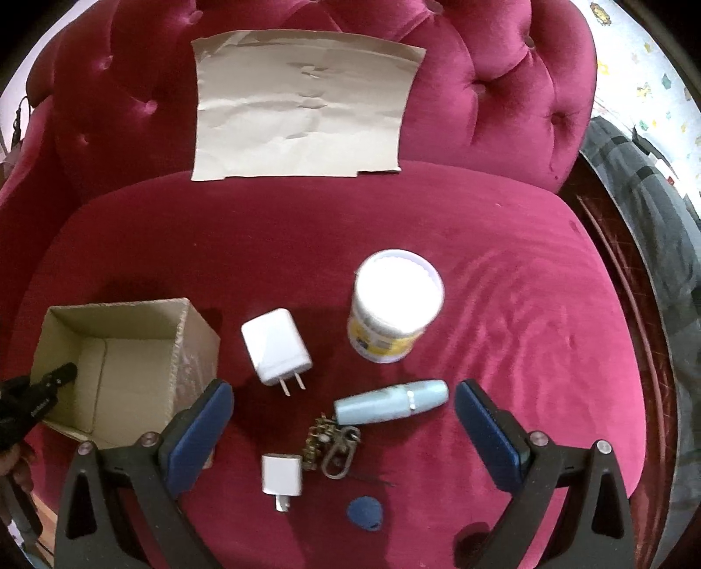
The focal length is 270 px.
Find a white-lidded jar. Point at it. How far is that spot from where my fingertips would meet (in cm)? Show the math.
Where the fingertips would meet: pixel (347, 378), depth ~ 12.9 cm
White-lidded jar: pixel (394, 306), depth ~ 16.2 cm
Forward = object depth - fingertip depth = 16.2 - 12.9 = 3.3 cm
Right of the fingertips ~ 2.9 cm
Down from the fingertips ~ -3.5 cm
Total distance = sqrt(forward**2 + right**2 + down**2) = sqrt(3.3**2 + 2.9**2 + (-3.5)**2) = 5.6 cm
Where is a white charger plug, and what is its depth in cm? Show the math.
Location: (274, 345)
Edges: (261, 315), (289, 378)
Apparent span = sqrt((289 - 261)**2 + (378 - 315)**2) = 69 px
Physical span ~ 5.4 cm
Distance = focal length * physical span / apparent span = 270 * 5.4 / 69 = 21.1 cm
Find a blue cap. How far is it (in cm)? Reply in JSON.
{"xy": [366, 512], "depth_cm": 15.8}
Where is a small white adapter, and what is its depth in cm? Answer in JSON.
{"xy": [281, 474], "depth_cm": 15.5}
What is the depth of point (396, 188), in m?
0.320
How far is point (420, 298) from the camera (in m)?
0.163
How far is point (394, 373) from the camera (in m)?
0.216
